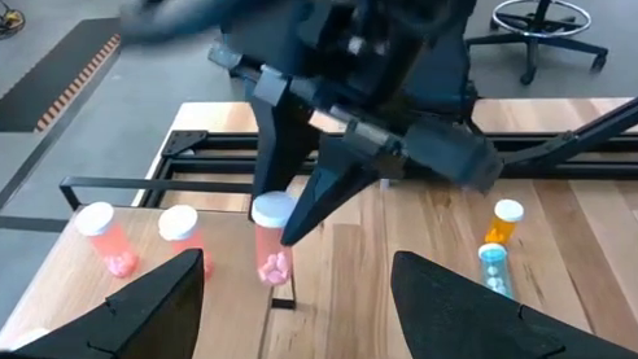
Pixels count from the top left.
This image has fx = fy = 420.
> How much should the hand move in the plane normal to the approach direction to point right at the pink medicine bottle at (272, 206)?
left: 0.8 cm; down: 3.6 cm
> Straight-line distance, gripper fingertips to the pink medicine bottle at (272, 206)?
14.4 cm
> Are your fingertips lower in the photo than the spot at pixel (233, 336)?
no
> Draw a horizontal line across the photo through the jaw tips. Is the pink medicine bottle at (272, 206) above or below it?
above
